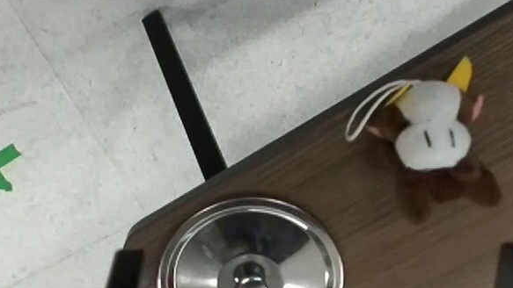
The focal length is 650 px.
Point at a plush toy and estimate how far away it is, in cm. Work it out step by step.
Location: (415, 114)
Endpoints: (402, 81), (441, 201)
Span in the image = √((441 − 402)² + (201 − 81)²) = 126 px
True span ≈ 5.8 cm
Depth = focal length × true span / span in the image = 650 × 5.8 / 126 = 29.9 cm
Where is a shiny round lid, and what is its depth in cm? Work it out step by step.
Location: (252, 268)
Endpoints: (158, 278), (342, 278)
Span in the image = 342 − 158 = 184 px
True span ≈ 10.0 cm
Depth = focal length × true span / span in the image = 650 × 10.0 / 184 = 35.3 cm
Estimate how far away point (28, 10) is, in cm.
100.3
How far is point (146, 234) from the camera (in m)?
0.35
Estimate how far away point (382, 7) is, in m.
0.97
